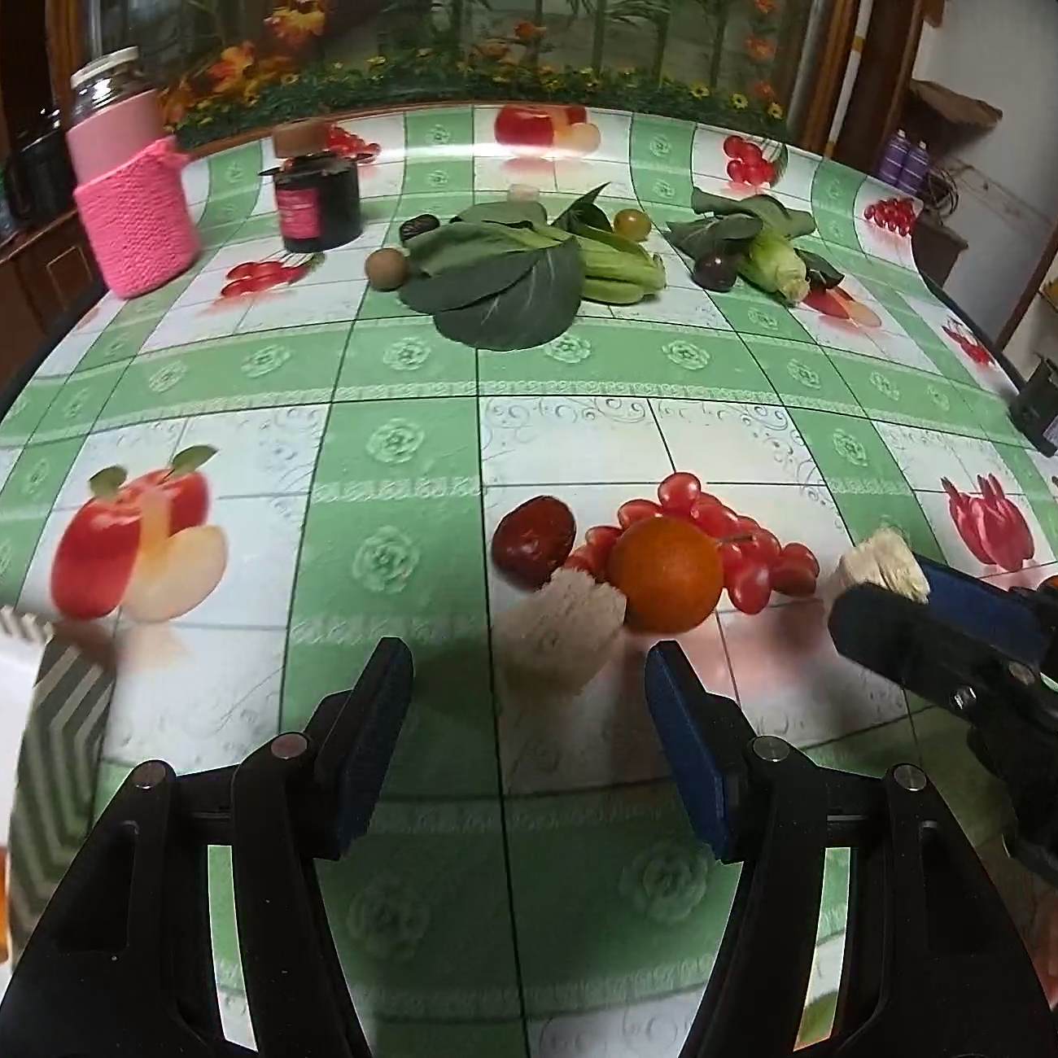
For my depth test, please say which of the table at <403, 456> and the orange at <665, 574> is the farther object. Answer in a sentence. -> Depth comparison of the table at <403, 456> and the orange at <665, 574>: the farther is the table.
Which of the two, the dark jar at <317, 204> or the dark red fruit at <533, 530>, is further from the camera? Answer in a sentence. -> Depth comparison of the dark jar at <317, 204> and the dark red fruit at <533, 530>: the farther is the dark jar.
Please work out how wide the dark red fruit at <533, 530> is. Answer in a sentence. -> For the dark red fruit at <533, 530>, the width is 27 millimetres.
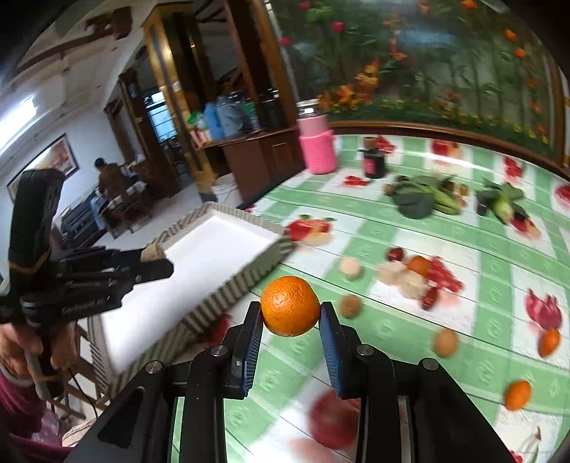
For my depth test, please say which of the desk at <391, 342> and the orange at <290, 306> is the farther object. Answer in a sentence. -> Depth comparison of the desk at <391, 342> and the orange at <290, 306>: the farther is the desk.
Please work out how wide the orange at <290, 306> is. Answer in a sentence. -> For the orange at <290, 306>, the width is 31 millimetres.
